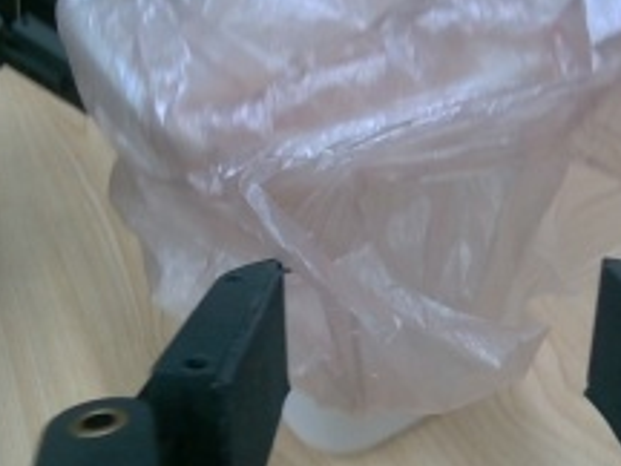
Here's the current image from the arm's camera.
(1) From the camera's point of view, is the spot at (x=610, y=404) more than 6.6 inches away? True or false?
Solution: False
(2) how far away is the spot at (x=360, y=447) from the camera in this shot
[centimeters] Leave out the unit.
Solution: 24
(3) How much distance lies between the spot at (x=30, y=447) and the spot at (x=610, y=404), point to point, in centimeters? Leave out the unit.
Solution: 24
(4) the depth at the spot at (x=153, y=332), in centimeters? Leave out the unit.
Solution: 30
